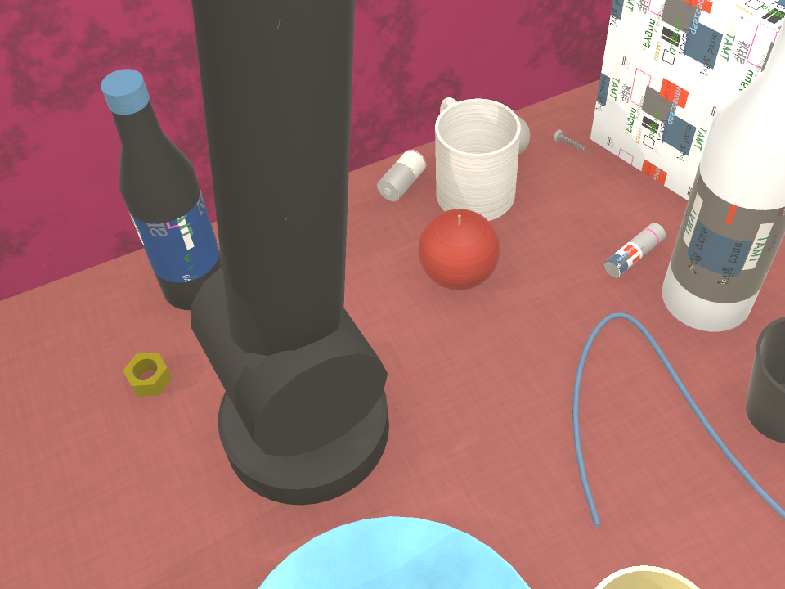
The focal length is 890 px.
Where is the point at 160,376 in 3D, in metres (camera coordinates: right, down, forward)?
(-0.192, 0.068, 0.733)

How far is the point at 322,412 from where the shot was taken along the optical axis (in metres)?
0.598

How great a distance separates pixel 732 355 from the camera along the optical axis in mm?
736

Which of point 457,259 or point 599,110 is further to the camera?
point 599,110

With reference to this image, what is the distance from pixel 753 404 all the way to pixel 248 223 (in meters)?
0.423

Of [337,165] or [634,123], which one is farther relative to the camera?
[634,123]

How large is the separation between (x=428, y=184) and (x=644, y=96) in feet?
0.717

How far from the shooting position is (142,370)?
0.753m

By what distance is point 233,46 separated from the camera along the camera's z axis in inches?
15.79

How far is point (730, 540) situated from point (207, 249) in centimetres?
47.0

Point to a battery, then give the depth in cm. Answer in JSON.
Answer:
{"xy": [401, 175], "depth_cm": 85.2}

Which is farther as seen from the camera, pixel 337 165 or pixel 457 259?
pixel 457 259

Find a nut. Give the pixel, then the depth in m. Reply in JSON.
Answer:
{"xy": [144, 366], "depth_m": 0.751}

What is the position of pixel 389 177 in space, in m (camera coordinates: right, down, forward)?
(-0.003, -0.112, 0.848)

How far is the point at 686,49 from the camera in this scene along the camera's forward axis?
29.30 inches

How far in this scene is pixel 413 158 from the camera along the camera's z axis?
0.864 m

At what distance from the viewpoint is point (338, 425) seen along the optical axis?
62.1 centimetres

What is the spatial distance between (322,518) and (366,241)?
0.277 metres

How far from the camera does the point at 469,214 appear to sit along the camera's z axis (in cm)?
76.2
